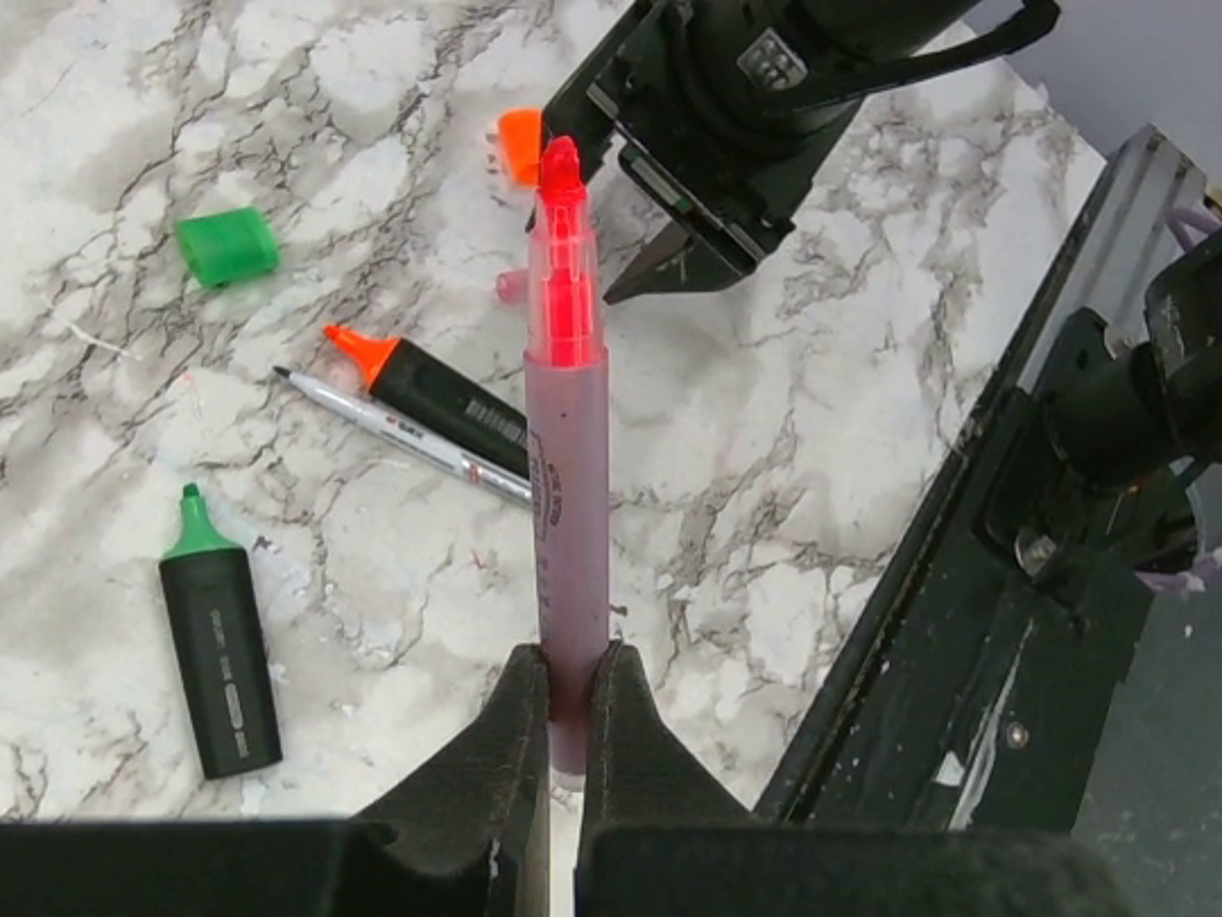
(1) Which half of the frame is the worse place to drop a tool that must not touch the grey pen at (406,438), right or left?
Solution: Left.
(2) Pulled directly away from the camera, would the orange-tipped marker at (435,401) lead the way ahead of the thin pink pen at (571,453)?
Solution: Yes.
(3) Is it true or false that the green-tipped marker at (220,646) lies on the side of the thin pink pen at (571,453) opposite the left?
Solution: False.
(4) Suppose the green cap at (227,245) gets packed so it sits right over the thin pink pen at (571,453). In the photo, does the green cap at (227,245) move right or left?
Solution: Right.
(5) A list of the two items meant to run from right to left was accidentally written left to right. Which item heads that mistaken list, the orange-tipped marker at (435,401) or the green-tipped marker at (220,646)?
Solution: The green-tipped marker.
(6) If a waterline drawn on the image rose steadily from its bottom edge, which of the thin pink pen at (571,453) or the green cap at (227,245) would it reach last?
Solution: The green cap.
